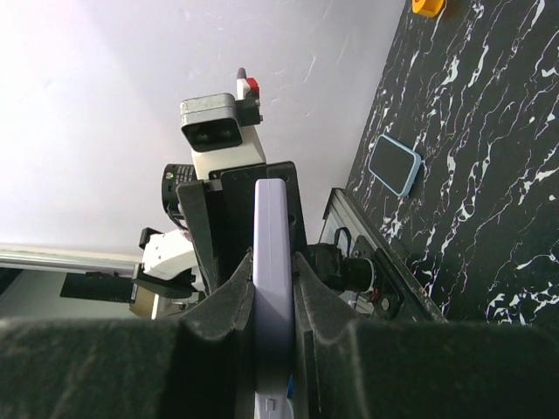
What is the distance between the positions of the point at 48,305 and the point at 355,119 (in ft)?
11.49

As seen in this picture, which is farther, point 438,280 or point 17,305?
point 17,305

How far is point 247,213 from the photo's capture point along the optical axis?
282 mm

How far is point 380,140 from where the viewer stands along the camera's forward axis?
66.9 centimetres

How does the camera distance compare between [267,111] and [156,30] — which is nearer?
[156,30]

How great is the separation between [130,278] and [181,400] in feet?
3.20

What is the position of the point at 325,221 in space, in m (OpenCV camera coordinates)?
(0.124, 0.023, 0.938)

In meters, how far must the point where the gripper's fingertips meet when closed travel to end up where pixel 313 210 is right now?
0.77

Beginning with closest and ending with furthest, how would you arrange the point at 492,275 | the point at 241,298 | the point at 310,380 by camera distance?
the point at 310,380
the point at 241,298
the point at 492,275

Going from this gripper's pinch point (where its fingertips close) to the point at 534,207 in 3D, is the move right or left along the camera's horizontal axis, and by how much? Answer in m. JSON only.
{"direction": "right", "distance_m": 0.261}

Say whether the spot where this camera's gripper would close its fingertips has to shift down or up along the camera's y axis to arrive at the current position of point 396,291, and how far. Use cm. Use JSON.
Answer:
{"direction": "down", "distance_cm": 10.9}

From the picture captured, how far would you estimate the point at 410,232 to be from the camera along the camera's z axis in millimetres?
550

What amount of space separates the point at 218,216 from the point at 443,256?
33.4 centimetres

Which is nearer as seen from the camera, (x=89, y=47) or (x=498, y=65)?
(x=498, y=65)

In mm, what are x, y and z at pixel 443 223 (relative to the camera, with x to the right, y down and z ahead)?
(227, 14, 475)

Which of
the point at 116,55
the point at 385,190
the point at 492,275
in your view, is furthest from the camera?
the point at 116,55

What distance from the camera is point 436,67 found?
53.4 centimetres

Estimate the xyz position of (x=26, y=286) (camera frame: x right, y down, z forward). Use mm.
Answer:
(-2459, 716, 3284)

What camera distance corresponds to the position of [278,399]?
0.325 ft

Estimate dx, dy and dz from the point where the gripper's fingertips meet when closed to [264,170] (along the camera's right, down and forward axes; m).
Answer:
(-0.011, -0.053, 0.123)

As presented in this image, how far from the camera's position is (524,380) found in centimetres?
3.0

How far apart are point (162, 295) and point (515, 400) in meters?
0.61

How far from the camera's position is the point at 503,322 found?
3.4 cm

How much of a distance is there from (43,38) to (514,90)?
0.80m

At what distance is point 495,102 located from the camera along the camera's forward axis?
411 mm

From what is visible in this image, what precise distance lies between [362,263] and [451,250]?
0.635 feet

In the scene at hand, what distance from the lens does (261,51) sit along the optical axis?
28.15 inches
